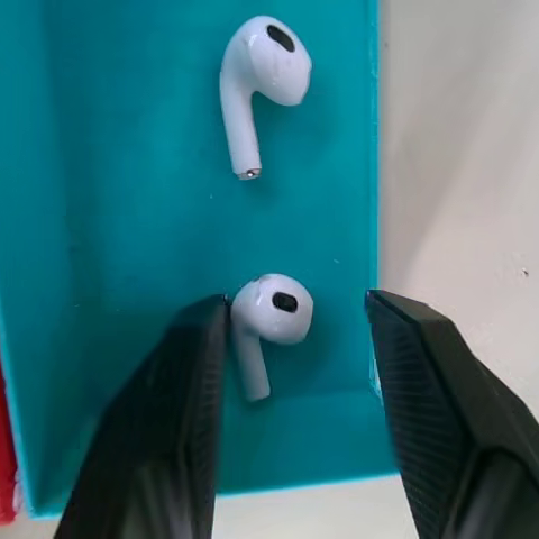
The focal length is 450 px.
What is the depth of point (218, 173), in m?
0.114
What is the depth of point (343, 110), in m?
0.121
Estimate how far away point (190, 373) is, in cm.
6.6
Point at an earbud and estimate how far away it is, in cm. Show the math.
Location: (266, 61)
Edge pixels: (227, 139), (289, 28)
Span in pixels = √((289 - 227)² + (139 - 28)²) = 127 px
Actual span ≈ 2.9 cm
Distance from the camera = focal length · actual span / span in pixels = 450 · 2.9 / 127 = 10.3 cm
